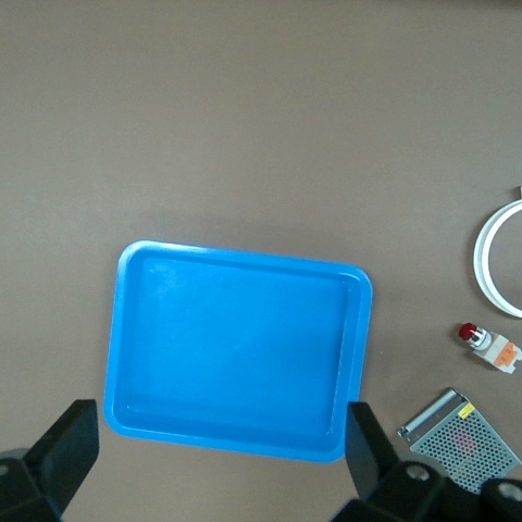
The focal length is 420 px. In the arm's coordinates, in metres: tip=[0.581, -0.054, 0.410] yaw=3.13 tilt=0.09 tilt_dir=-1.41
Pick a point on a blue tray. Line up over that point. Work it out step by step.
Blue tray: pixel (238, 347)
Spot straight below the gripper: (246, 311)
Gap right in the picture ≈ -0.011 m
Gap up in the picture ≈ -0.049 m
Picture right, in the arm's axes = (cos(yaw), sin(yaw)) = (cos(3.13), sin(3.13)) = (-1.000, 0.012)
Picture up, in the arm's axes = (-sin(yaw), cos(yaw)) = (-0.012, -1.000)
Move = gap right * picture right + gap up * picture up = -0.011 * (-1.000, 0.012) + (-0.049) * (-0.012, -1.000) = (0.012, 0.049) m
New position = tip + move = (0.581, -0.054) + (0.012, 0.049) = (0.593, -0.005) m
Length of the move = sqrt(0.012^2 + 0.049^2) = 0.050 m
Lined up already (within 0.02 m)? 0.050 >= 0.02, so no
